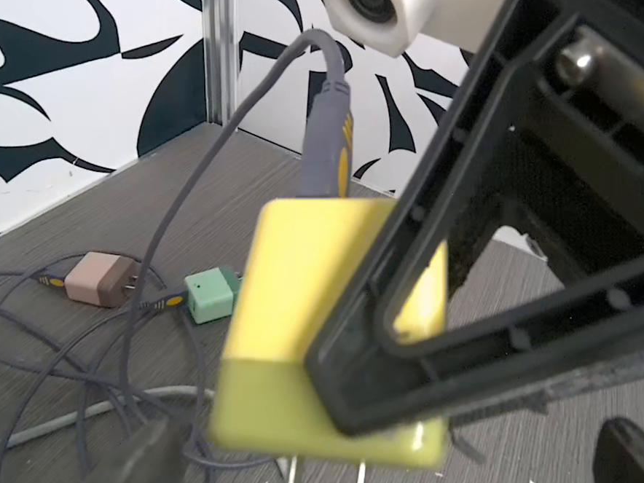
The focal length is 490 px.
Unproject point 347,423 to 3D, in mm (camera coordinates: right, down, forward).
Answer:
(5, 29, 89)

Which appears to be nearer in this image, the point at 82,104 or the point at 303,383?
the point at 303,383

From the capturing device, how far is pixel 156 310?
492 millimetres

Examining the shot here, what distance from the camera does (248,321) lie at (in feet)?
0.345

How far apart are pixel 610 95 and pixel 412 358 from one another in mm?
58

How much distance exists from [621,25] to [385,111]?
1.978 feet

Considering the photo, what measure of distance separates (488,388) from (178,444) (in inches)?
2.50

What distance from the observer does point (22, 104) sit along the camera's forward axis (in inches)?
22.16

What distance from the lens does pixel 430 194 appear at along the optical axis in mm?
96

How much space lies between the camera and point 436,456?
0.310 feet

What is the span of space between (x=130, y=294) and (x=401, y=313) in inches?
17.78

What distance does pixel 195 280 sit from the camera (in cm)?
49.6

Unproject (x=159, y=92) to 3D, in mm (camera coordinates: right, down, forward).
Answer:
(-232, -206, 720)

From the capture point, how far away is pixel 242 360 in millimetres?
102

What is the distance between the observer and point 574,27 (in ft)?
0.280

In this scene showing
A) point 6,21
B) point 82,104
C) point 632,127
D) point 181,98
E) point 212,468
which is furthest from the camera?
point 181,98

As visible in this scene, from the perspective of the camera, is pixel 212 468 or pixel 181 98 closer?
pixel 212 468

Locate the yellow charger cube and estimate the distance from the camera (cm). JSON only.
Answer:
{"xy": [295, 297], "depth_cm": 10.4}
